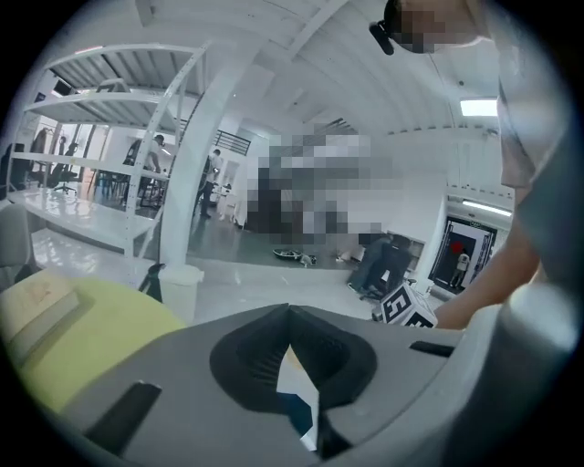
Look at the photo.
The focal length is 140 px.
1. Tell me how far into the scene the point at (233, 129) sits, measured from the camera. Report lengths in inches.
~207.7 in
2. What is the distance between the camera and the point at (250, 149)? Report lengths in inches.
~233.2 in
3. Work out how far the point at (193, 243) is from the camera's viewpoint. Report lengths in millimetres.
~1600 mm
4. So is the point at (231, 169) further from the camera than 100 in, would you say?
Yes
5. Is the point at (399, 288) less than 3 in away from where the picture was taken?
No
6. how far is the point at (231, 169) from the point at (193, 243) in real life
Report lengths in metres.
~5.350 m
